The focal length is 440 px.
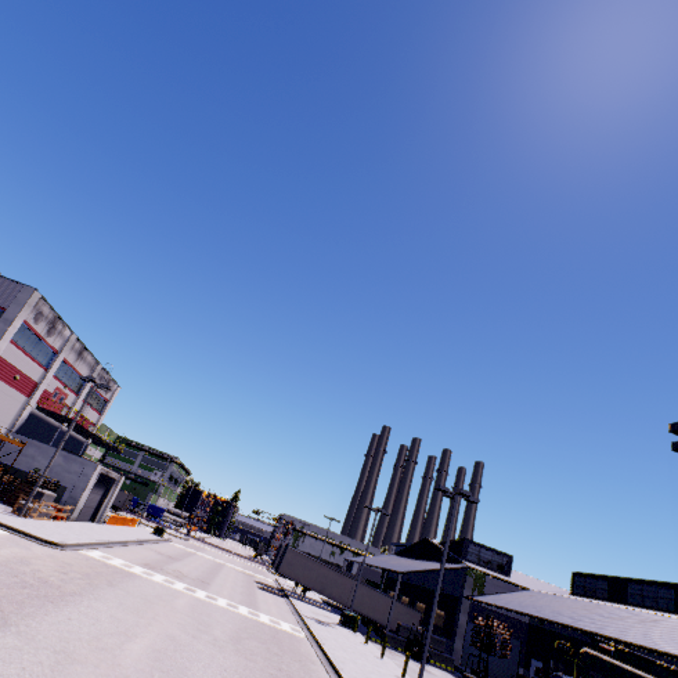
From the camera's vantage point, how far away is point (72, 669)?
31.6 ft

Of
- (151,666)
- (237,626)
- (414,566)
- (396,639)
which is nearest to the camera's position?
(151,666)

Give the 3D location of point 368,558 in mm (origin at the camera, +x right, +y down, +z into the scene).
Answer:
(3602, 28721, 56608)

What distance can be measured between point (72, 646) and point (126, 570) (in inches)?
604

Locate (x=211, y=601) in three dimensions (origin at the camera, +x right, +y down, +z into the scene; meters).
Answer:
(-7.69, 15.65, 25.00)

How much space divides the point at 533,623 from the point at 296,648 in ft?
87.9

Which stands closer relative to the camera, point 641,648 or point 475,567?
point 641,648

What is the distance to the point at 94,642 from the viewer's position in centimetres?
1172

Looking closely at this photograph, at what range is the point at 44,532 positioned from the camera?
974 inches

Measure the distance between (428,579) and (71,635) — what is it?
42.7 metres

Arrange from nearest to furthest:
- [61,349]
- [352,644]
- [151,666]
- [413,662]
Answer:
[151,666], [352,644], [413,662], [61,349]

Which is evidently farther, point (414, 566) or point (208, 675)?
point (414, 566)

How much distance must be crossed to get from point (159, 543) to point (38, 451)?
19.9m

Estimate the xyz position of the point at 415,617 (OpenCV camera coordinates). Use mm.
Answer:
(7612, 28573, 44444)

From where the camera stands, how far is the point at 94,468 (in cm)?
3543

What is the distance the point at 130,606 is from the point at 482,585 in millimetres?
32603

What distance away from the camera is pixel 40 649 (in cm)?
994

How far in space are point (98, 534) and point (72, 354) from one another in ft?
58.2

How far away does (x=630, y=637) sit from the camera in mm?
23301

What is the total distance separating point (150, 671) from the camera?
443 inches

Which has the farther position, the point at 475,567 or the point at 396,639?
the point at 475,567

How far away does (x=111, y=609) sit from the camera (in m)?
15.5

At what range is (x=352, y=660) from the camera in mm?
22169
